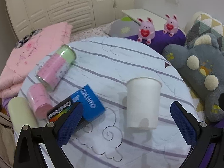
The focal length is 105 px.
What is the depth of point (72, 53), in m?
0.282
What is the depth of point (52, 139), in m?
0.046
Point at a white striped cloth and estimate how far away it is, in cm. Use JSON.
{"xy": [111, 65], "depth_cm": 29.8}
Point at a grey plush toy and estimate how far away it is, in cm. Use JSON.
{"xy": [204, 72], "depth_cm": 50.1}
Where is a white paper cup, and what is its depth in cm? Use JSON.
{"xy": [143, 103], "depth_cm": 16.3}
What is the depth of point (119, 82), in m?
0.260
